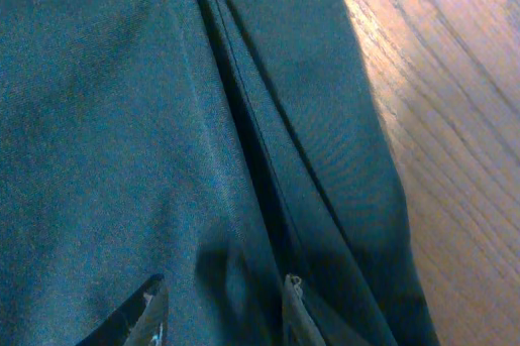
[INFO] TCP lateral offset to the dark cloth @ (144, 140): 3.0 cm left
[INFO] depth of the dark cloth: 12.2 cm
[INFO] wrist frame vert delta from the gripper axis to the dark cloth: 3.4 cm up
